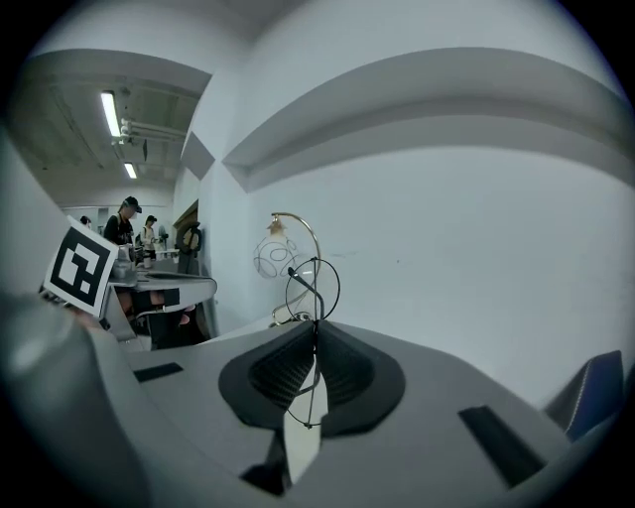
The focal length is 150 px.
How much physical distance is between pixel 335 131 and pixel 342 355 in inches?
22.32

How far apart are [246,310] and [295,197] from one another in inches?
27.39

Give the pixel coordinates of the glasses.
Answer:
(316, 282)

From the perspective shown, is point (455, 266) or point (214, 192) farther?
point (214, 192)

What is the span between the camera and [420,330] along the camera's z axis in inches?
12.52

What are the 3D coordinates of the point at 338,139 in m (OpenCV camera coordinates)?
(0.065, -0.358, 0.411)

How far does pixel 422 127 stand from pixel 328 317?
0.625 metres

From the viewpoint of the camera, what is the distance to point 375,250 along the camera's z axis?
0.382 meters

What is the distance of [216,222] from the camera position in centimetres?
64.7

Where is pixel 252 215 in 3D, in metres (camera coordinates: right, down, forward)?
(-0.341, -0.184, 0.726)

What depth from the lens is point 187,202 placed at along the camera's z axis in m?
1.448

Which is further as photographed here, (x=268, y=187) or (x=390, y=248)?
(x=268, y=187)

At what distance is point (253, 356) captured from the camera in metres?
0.060

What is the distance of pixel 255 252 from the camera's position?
15.25 inches

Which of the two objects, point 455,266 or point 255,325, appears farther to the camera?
point 255,325

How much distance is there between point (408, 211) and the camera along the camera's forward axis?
12.80 inches

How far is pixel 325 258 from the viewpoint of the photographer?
0.477 meters

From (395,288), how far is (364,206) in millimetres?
231
